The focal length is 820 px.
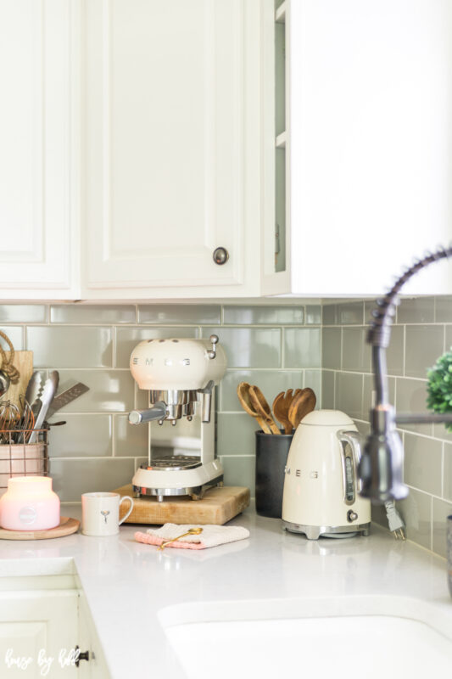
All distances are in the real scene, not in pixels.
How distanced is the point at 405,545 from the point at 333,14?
1.07 meters

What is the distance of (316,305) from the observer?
2.28m

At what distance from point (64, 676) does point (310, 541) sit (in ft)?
1.87

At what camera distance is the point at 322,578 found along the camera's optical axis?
1.49 m

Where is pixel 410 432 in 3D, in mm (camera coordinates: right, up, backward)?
(391, -196, -1733)

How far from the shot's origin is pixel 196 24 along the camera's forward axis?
174 cm

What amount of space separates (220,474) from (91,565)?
0.60 meters

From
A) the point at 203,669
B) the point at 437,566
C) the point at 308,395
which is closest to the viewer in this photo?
the point at 203,669

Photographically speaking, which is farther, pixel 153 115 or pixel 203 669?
pixel 153 115

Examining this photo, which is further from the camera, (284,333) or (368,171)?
(284,333)

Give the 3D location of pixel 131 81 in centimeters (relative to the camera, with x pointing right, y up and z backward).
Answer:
(-21, 57, -180)

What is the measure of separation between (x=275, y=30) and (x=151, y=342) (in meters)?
0.75

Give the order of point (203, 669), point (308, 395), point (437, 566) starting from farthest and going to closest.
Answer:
point (308, 395) → point (437, 566) → point (203, 669)

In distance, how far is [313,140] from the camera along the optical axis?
150cm

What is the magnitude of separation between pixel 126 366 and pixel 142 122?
2.27 ft

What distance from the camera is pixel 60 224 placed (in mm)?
1867

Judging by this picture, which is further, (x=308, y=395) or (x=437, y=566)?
(x=308, y=395)

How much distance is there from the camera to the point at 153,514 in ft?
6.15

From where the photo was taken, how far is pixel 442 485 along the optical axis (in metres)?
1.61

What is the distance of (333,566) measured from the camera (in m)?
1.57

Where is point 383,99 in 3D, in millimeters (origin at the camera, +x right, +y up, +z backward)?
(290, 440, -1507)

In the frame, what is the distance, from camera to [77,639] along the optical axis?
1585 mm

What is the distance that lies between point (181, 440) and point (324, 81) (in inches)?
36.9
